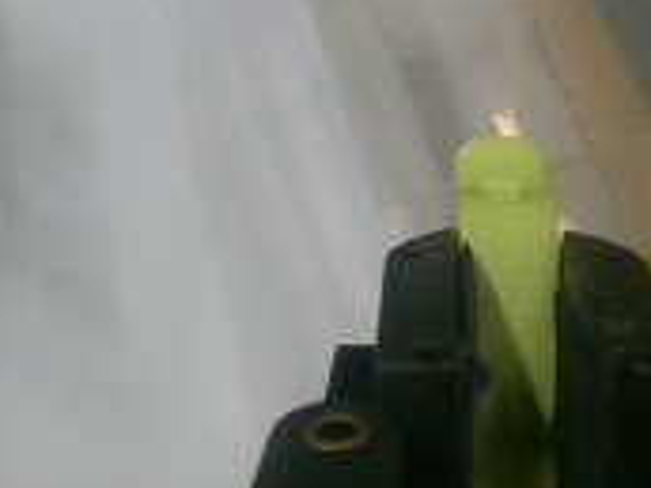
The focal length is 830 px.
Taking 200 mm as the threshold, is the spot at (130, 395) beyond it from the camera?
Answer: Yes.
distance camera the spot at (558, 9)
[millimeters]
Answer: It's roughly 266 mm from the lens.
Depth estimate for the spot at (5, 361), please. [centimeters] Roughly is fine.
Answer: Roughly 26 cm.
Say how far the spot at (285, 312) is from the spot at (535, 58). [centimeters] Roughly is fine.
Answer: The distance is about 13 cm.
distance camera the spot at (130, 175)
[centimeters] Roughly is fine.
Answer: Its depth is about 28 cm.
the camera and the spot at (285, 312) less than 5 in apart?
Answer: No.
